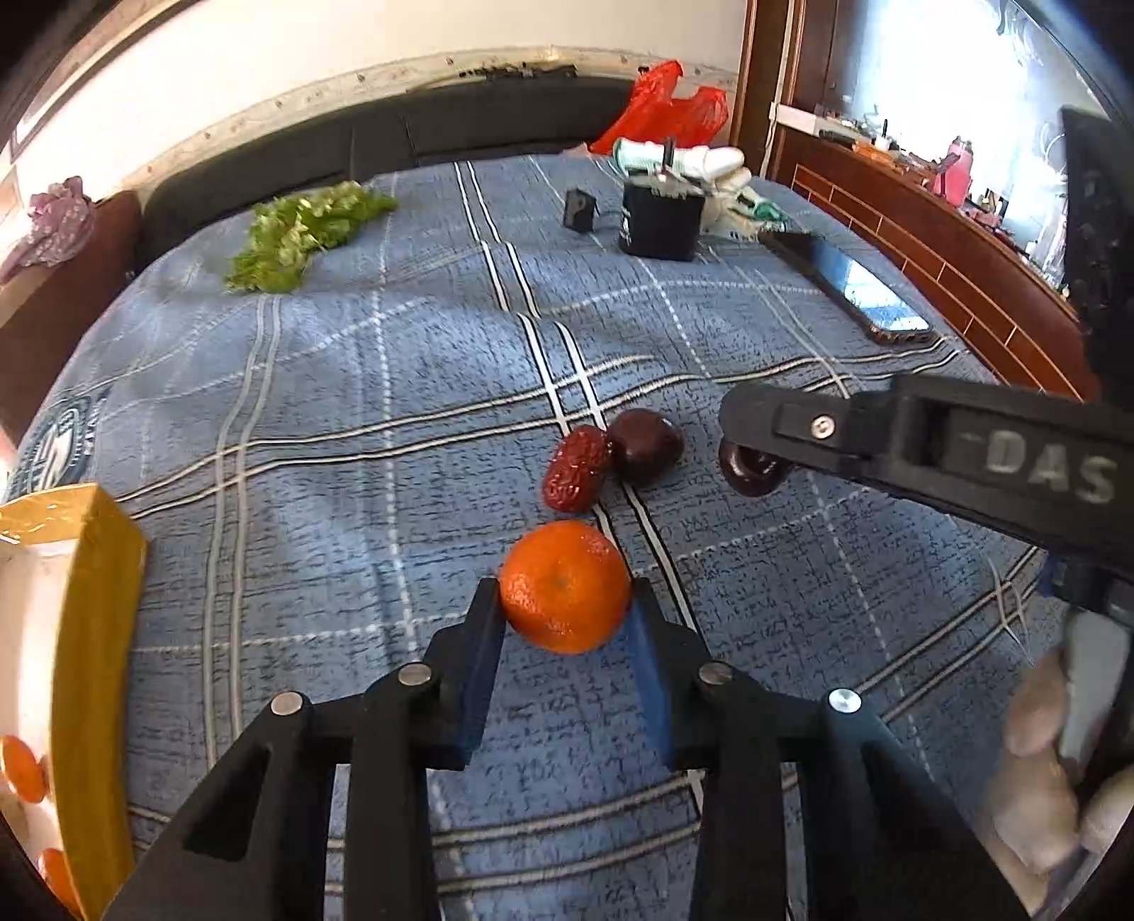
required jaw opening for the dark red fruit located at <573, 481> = 2 cm
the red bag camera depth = 73 cm
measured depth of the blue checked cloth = 16 cm
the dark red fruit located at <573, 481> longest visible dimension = 3 cm
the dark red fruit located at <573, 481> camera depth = 14 cm
